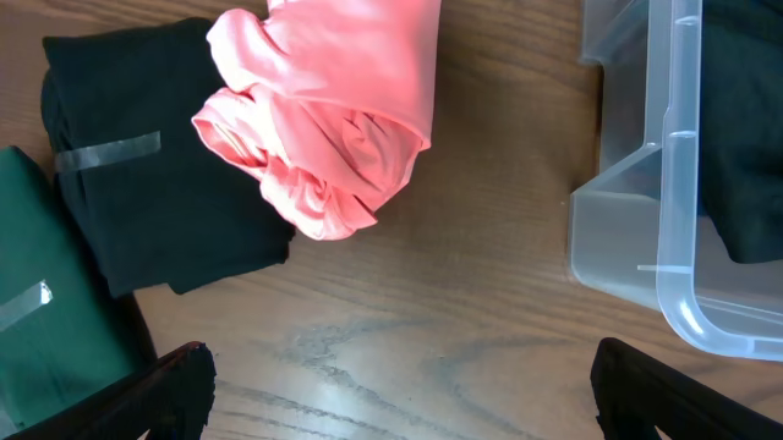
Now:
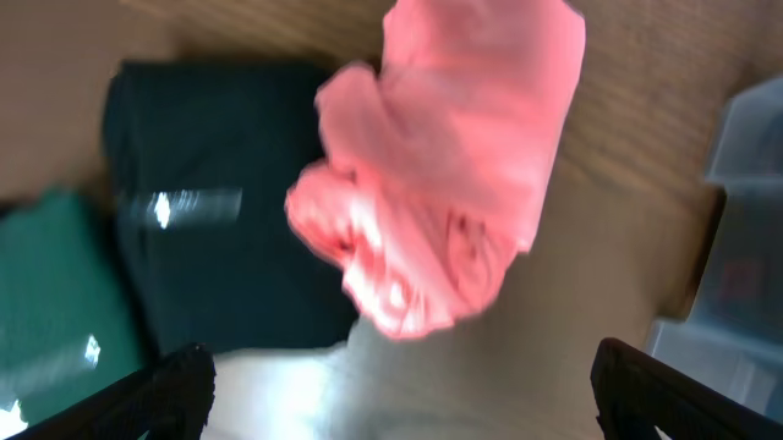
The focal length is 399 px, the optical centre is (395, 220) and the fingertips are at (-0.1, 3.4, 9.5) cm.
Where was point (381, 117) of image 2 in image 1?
[261, 40]
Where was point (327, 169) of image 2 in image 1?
[224, 91]
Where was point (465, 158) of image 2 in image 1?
[343, 64]
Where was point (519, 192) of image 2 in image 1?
[400, 84]
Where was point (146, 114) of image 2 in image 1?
[67, 77]
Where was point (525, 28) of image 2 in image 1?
out of view
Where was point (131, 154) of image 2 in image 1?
[63, 116]
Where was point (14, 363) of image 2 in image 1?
out of view
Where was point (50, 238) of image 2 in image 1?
out of view
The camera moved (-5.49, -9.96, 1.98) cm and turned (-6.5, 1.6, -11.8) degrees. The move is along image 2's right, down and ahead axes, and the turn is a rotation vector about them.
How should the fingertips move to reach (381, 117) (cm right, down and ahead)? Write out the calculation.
Same point in image 1: (261, 40)
Lens distortion: small
Without the rotation = (261, 40) rotated by (6.5, -1.6, 11.8) degrees = (287, -47)
Disparity in y = -47 - 117 = -164 px
Pixels from centre = -47 - 220 = -267 px
Depth = (focal length * move down - pixels from centre * move ahead) / disparity = (399 * (-9.96) - (-267) * 1.98) / (-164) = (-3974.04 - (-528.66)) / (-164) = -3445.38 / (-164) = 21.0 cm
Right of the camera = (x - centre x) * depth / focal length = (381 - 395) * 21.0 / 399 = -0.7 cm
Down from the camera = (y - centre y) * depth / focal length = (117 - 220) * 21.0 / 399 = -5.4 cm
From the fingertips = (right, down, depth) - fingertips = (-0.7, -5.4, 21.0) - (-0.1, 3.4, 9.5) = (-0.6, -8.8, 11.5) cm
Between the fingers? no
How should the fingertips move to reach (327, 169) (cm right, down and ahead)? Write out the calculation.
Same point in image 1: (224, 91)
Lens distortion: small
Without the rotation = (224, 91) rotated by (6.5, -1.6, 11.8) degrees = (239, 1)
Disparity in y = 1 - 169 = -168 px
Pixels from centre = 1 - 220 = -219 px
Depth = (focal length * move down - pixels from centre * move ahead) / disparity = (399 * (-9.96) - (-219) * 1.98) / (-168) = (-3974.04 - (-433.62)) / (-168) = -3540.42 / (-168) = 21.1 cm
Right of the camera = (x - centre x) * depth / focal length = (327 - 395) * 21.1 / 399 = -3.6 cm
Down from the camera = (y - centre y) * depth / focal length = (169 - 220) * 21.1 / 399 = -2.7 cm
From the fingertips = (right, down, depth) - fingertips = (-3.6, -2.7, 21.1) - (-0.1, 3.4, 9.5) = (-3.5, -6.1, 11.6) cm
Between the fingers? no
